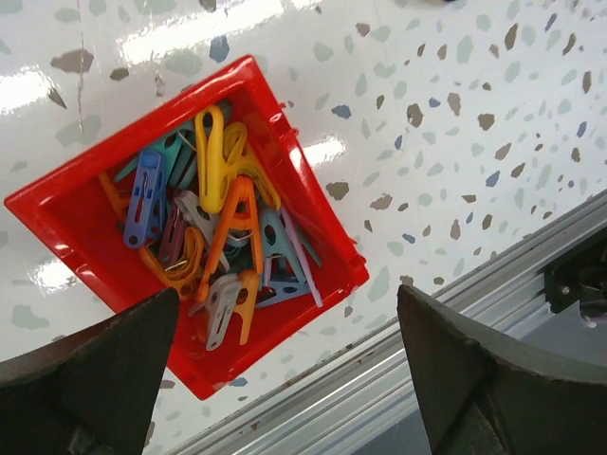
is the camera less than 7.5 in away from the spot at pixel x=557, y=282
(Y/N) N
depth of the spot at pixel x=227, y=284
[inches] Tell me briefly. Close to 8.5 in.
what is distance of the spot at pixel x=11, y=309 to the camera
[inches] Tell me briefly. It's 8.9 in away.
How far is the spot at pixel x=434, y=37 beyond the spot at pixel x=101, y=59 as seen from the camera? [inches] Tell me briefly. I'd say 2.9 in.
Estimate the distance between the camera and the spot at pixel x=109, y=252. [inches] Tell me briefly. About 7.3 in from the camera.
